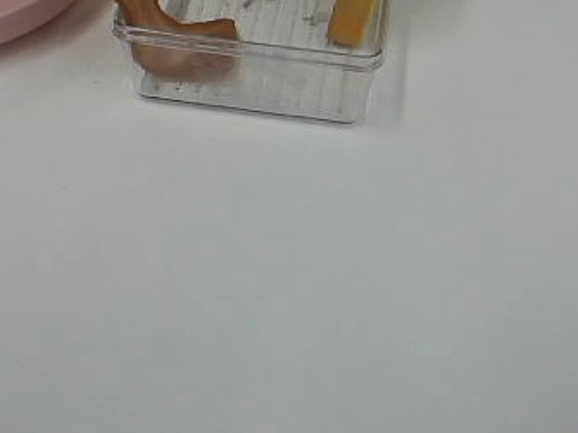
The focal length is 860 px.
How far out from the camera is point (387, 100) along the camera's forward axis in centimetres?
46.3

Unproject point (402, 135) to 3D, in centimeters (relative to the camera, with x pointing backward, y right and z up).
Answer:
(-44.8, 5.8, 4.1)

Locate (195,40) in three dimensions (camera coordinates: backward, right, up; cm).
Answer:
(-41.2, -4.4, 8.3)

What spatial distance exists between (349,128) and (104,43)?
14.5cm

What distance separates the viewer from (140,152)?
43.2 cm

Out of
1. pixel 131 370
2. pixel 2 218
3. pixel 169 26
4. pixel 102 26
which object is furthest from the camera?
pixel 102 26

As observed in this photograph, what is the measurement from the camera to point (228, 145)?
0.44 meters

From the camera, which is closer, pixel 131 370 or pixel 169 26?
pixel 131 370

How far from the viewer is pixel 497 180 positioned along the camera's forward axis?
1.418 ft

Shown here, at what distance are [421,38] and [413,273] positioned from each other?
16.1 centimetres

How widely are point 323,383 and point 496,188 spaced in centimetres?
13.9

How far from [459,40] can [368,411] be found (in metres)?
0.24

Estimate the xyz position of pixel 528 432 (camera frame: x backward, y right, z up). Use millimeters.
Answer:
(-351, 97, -88)

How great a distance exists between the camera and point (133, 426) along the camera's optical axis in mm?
344

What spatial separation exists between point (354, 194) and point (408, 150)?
0.04m

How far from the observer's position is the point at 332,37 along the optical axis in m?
0.48

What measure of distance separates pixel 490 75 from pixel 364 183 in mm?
107

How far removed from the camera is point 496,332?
0.38 m

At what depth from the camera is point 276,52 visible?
412mm

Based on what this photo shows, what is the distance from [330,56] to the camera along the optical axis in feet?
1.35

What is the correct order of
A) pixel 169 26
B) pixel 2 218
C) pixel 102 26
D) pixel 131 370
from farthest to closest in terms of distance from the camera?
pixel 102 26, pixel 169 26, pixel 2 218, pixel 131 370

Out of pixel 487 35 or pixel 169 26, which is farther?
pixel 487 35

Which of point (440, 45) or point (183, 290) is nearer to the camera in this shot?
point (183, 290)
